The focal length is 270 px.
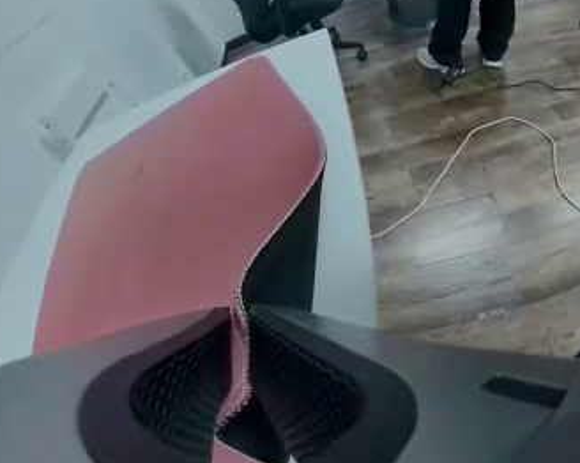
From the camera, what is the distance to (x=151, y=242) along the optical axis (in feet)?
0.777

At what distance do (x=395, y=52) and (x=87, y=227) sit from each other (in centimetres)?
167.9

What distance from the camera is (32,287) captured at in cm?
27.8

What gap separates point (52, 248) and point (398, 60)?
5.433ft

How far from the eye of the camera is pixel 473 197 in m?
0.877

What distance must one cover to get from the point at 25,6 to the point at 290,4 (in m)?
1.177

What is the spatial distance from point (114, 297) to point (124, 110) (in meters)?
0.847

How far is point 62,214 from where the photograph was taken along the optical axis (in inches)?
13.17

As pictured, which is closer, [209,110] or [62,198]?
[209,110]

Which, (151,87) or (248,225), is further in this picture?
(151,87)

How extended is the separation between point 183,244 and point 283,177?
105mm

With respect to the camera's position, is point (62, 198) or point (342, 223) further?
point (62, 198)

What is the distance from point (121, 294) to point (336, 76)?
1.033 ft

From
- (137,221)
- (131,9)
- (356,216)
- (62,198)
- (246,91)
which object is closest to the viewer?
(356,216)

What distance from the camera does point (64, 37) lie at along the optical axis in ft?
1.774

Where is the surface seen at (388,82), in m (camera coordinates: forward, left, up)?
(1.223, -0.526, 0.729)

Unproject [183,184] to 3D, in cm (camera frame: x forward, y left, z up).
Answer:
(25.6, 10.9, 4.7)

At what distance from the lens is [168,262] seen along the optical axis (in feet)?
0.721

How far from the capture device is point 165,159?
29.4 cm

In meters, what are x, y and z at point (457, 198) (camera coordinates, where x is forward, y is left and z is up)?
(0.893, -0.585, 0.095)

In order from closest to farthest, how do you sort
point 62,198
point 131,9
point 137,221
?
point 137,221 → point 62,198 → point 131,9

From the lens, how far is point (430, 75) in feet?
3.777

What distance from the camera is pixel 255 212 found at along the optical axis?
0.213 m
